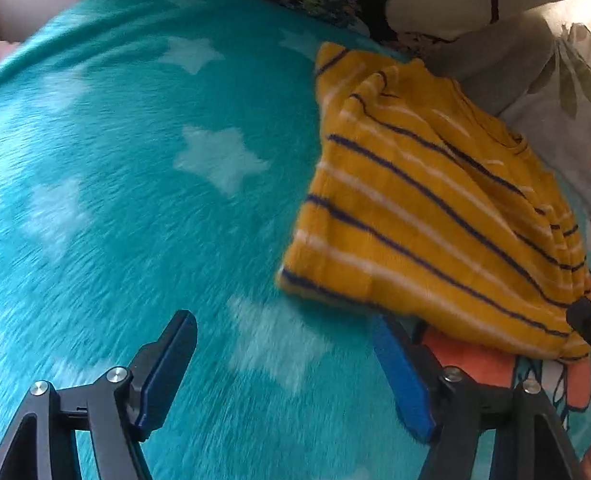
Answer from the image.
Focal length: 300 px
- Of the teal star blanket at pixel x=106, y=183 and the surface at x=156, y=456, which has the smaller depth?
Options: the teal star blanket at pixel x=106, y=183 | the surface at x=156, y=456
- the surface at x=156, y=456
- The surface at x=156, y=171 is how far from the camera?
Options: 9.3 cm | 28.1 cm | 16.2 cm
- 16.2 cm
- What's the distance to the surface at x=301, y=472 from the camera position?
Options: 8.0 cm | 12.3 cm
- 12.3 cm
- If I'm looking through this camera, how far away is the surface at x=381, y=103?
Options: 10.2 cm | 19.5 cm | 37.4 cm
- 19.5 cm
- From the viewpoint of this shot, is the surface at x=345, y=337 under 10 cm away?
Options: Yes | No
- No
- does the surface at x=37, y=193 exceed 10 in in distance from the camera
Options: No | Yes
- No
